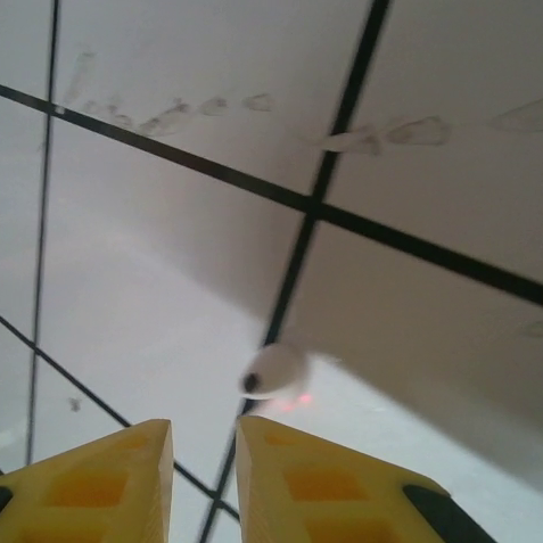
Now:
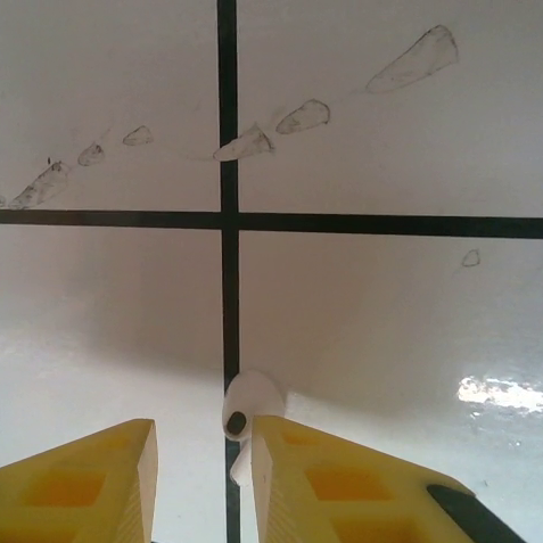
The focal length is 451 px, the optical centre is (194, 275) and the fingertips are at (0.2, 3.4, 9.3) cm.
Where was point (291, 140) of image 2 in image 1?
[399, 151]
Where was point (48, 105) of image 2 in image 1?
[190, 51]
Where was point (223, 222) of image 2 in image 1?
[308, 207]
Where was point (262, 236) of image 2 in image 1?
[340, 232]
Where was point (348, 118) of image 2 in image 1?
[464, 147]
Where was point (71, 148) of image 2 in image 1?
[198, 95]
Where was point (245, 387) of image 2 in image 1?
[272, 356]
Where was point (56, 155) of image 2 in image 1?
[184, 97]
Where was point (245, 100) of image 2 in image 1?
[367, 99]
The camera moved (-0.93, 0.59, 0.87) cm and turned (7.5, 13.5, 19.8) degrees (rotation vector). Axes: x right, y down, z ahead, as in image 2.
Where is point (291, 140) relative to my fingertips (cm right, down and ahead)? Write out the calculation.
Same point in image 1: (399, 151)
Lens distortion: small
Without the rotation = (399, 151) rotated by (-7.5, -13.5, -19.8) degrees = (240, 179)
Shift in x = 240 − 291 = -51 px
Pixels from centre = 240 − 194 = 46 px
Depth = (focal length × move right − pixels from centre × move ahead) / shift = (451 × (-0.93) − 46 × 0.87) / (-51) = (-419.43 − 40.02) / (-51) = -459.45 / (-51) = 9.0 cm
Right of the camera = (x − centre x) × depth / focal length = (291 − 194) × 9.0 / 451 = 1.9 cm
Down from the camera = (y − centre y) × depth / focal length = (140 − 275) × 9.0 / 451 = -2.7 cm
From the fingertips = (right, down, depth) − fingertips = (1.9, -2.7, 9.0) − (0.2, 3.4, 9.3) = (1.7, -6.1, -0.3) cm
Would closing now pinch that exact spot? no
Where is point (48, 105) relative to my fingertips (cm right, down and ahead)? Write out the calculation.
Same point in image 1: (190, 51)
Lens distortion: small
Without the rotation = (190, 51) rotated by (-7.5, -13.5, -19.8) degrees = (20, 143)
Shift in y = 143 − 105 = 38 px
Pixels from centre = 143 − 275 = -132 px
Depth = (focal length × move down − pixels from centre × move ahead) / shift = (451 × 0.59 − (-132) × 0.87) / 38 = (266.09 − (-114.84)) / 38 = 380.93 / 38 = 10.0 cm
Right of the camera = (x − centre x) × depth / focal length = (48 − 194) × 10.0 / 451 = -3.2 cm
Down from the camera = (y − centre y) × depth / focal length = (105 − 275) × 10.0 / 451 = -3.8 cm
From the fingertips = (right, down, depth) − fingertips = (-3.2, -3.8, 10.0) − (0.2, 3.4, 9.3) = (-3.4, -7.2, 0.7) cm
Would closing now pinch that exact spot? no
